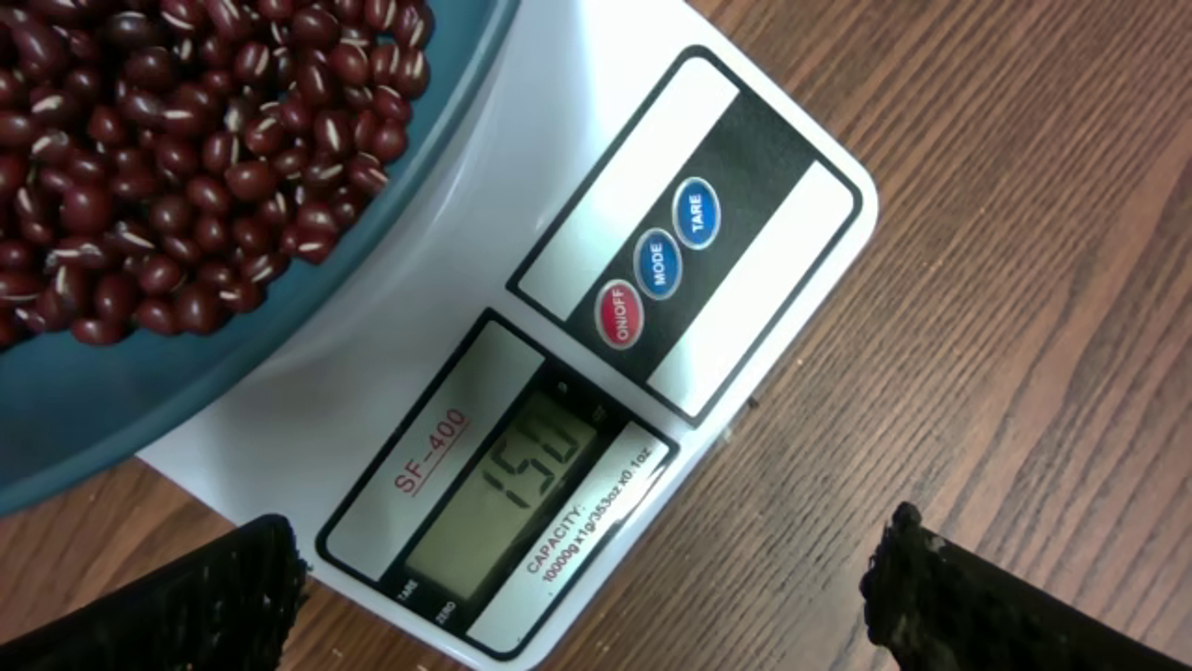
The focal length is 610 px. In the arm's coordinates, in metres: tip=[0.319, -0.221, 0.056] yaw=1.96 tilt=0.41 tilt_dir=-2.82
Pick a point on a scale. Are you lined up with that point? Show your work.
Scale: at (474, 427)
Where the gripper would land: (589, 472)
Offset right in the picture ~ -0.027 m
Offset up in the picture ~ 0.011 m
Picture right, in the arm's axes = (cos(yaw), sin(yaw)) = (cos(1.96), sin(1.96)) = (-0.379, 0.925)
Picture up, in the arm's axes = (-sin(yaw), cos(yaw)) = (-0.925, -0.379)
Move = offset right * picture right + offset up * picture up = -0.027 * (-0.379, 0.925) + 0.011 * (-0.925, -0.379) = (0.000, -0.029) m
Goal = tip + move = (0.319, -0.221) + (0.000, -0.029) = (0.319, -0.250) m
Length of the move = sqrt(0.000**2 + (-0.029)**2) = 0.029 m
Lined up (within 0.02 m)? 0.029 >= 0.02, so no
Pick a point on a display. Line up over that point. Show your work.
Display: at (507, 491)
Where the gripper would land: (589, 472)
Offset right in the picture ~ -0.019 m
Offset up in the picture ~ -0.004 m
Picture right, in the arm's axes = (cos(yaw), sin(yaw)) = (cos(1.96), sin(1.96)) = (-0.379, 0.925)
Picture up, in the arm's axes = (-sin(yaw), cos(yaw)) = (-0.925, -0.379)
Move = offset right * picture right + offset up * picture up = -0.019 * (-0.379, 0.925) + (-0.004) * (-0.925, -0.379) = (0.011, -0.016) m
Goal = tip + move = (0.319, -0.221) + (0.011, -0.016) = (0.330, -0.237) m
Length of the move = sqrt(0.011**2 + (-0.016)**2) = 0.019 m
Already lined up (within 0.02 m)? 0.019 < 0.02, so yes
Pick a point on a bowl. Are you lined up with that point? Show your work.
Bowl: at (94, 399)
Where the gripper would land: (589, 472)
Offset right in the picture ~ -0.074 m
Offset up in the picture ~ 0.024 m
Picture right, in the arm's axes = (cos(yaw), sin(yaw)) = (cos(1.96), sin(1.96)) = (-0.379, 0.925)
Picture up, in the arm's axes = (-sin(yaw), cos(yaw)) = (-0.925, -0.379)
Move = offset right * picture right + offset up * picture up = -0.074 * (-0.379, 0.925) + 0.024 * (-0.925, -0.379) = (0.006, -0.078) m
Goal = tip + move = (0.319, -0.221) + (0.006, -0.078) = (0.325, -0.299) m
Length of the move = sqrt(0.006**2 + (-0.078)**2) = 0.078 m
Lined up (within 0.02 m)? 0.078 >= 0.02, so no
